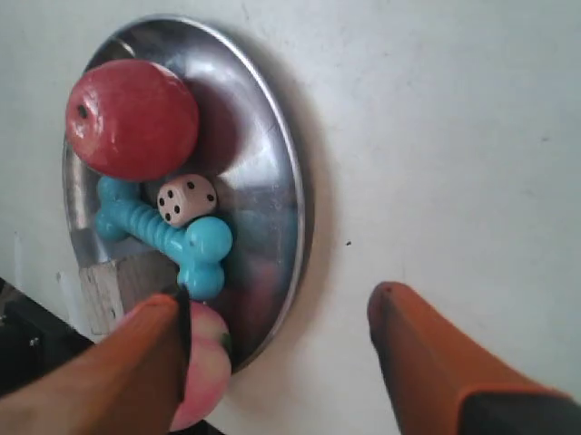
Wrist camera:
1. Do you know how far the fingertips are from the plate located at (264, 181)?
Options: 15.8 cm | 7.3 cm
15.8 cm
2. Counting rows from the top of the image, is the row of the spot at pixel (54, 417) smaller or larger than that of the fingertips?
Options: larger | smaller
larger
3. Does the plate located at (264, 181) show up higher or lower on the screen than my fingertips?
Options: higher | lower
higher
